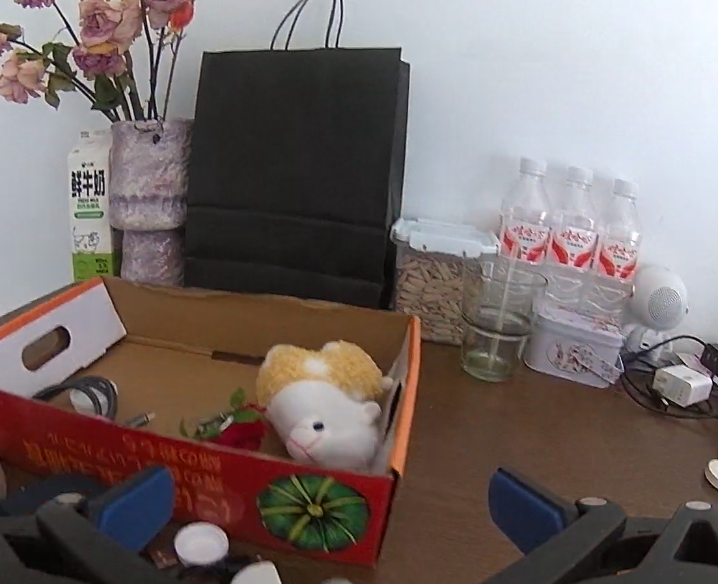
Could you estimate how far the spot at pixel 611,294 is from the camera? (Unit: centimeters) 55 centimeters
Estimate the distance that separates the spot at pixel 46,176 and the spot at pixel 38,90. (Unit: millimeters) 298 millimeters
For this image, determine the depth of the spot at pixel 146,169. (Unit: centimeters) 57 centimeters
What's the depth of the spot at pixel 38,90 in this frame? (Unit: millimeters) 498 millimeters
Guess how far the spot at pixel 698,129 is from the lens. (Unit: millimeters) 510 millimeters
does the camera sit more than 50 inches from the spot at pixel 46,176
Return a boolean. false
